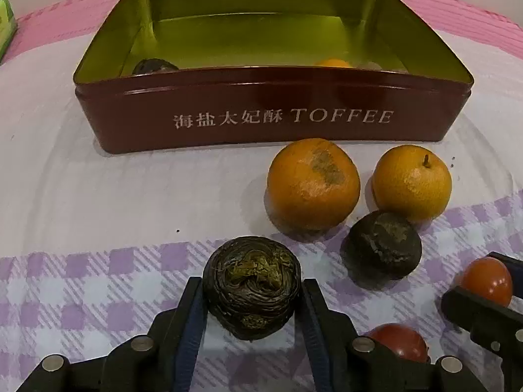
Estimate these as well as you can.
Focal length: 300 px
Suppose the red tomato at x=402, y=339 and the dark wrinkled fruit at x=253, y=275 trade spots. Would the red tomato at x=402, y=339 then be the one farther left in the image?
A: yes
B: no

A

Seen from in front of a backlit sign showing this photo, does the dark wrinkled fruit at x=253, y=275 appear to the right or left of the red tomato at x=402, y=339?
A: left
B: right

A

